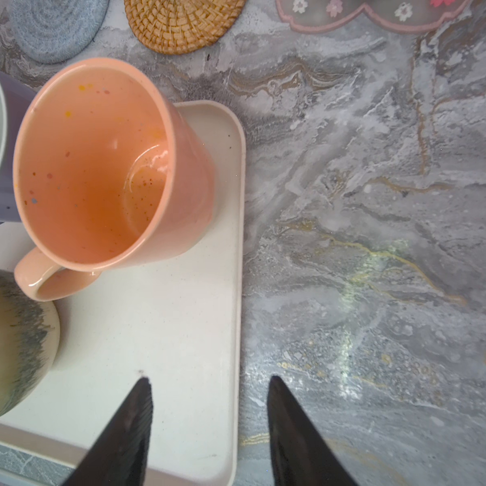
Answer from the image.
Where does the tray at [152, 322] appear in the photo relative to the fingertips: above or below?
Above.
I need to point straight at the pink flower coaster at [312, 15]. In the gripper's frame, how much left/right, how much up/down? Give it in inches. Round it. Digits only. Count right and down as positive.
(3, -5)
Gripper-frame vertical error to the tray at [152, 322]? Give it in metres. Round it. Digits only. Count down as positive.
0.07
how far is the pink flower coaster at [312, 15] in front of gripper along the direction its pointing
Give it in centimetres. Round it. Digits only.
17
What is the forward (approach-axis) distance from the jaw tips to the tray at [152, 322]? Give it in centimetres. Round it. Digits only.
10
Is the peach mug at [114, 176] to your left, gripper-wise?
Yes.
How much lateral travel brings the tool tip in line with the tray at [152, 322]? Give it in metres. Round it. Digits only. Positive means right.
-0.04
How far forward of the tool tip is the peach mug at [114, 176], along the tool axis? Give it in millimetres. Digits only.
137
